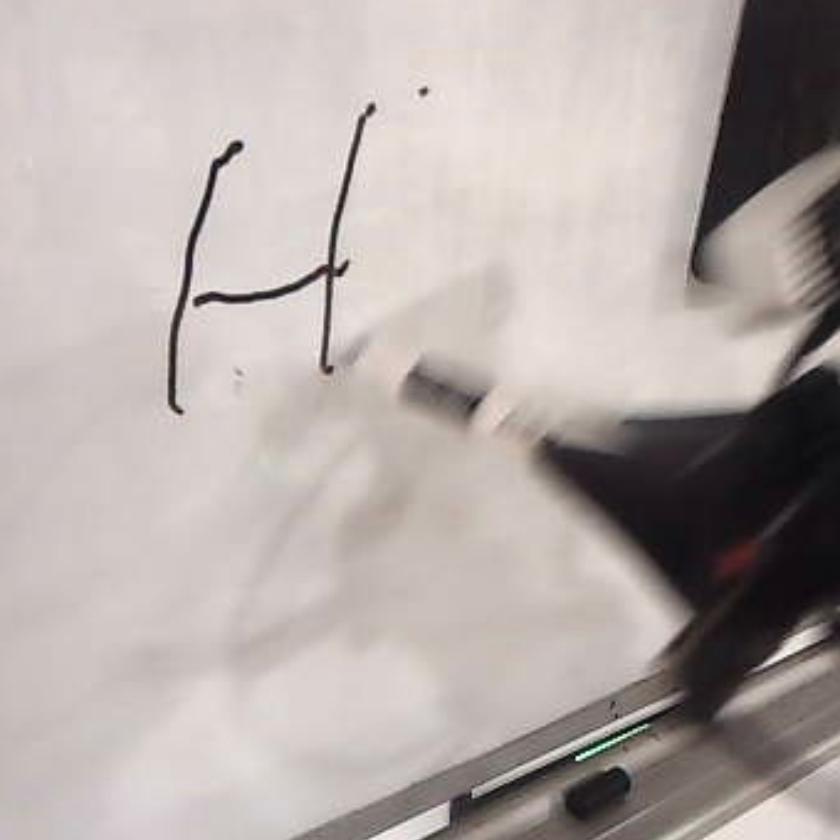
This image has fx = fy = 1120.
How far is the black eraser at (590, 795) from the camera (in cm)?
58.4
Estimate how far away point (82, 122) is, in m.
0.287
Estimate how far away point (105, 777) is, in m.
0.384
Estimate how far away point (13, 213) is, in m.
0.285
